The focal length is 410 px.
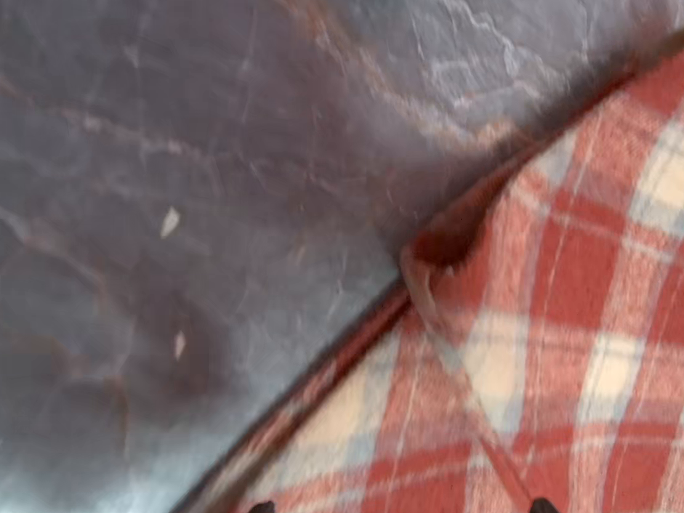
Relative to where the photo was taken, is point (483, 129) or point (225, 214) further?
point (483, 129)

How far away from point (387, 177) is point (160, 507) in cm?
10.9

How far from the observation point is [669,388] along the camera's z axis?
0.199m

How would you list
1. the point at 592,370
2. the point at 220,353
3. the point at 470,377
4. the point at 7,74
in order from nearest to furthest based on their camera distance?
the point at 7,74
the point at 220,353
the point at 470,377
the point at 592,370

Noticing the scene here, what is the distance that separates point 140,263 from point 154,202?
1.4 centimetres

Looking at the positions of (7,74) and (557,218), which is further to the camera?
(557,218)

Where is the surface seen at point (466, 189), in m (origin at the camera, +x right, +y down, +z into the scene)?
(0.047, -0.023, 0.152)

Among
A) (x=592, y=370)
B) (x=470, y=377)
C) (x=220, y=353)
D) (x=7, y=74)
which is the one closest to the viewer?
(x=7, y=74)

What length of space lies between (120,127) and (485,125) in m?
0.116

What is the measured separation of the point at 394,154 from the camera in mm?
137

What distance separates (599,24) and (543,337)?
13.4 centimetres

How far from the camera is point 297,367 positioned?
12.8cm

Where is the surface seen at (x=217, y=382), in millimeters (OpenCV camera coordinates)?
(-33, 33, 119)

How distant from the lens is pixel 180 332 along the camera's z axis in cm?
11.3

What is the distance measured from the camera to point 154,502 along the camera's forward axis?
0.114 metres

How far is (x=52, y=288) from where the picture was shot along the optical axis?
0.102 m

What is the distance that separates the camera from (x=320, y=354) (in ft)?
0.431

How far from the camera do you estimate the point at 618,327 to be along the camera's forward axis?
0.179 meters

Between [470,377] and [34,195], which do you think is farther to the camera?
[470,377]

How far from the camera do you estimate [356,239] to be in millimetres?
134

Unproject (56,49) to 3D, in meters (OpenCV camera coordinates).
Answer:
(-0.058, -0.040, 0.100)

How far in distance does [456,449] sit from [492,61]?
0.452ft

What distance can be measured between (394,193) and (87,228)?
0.083 meters
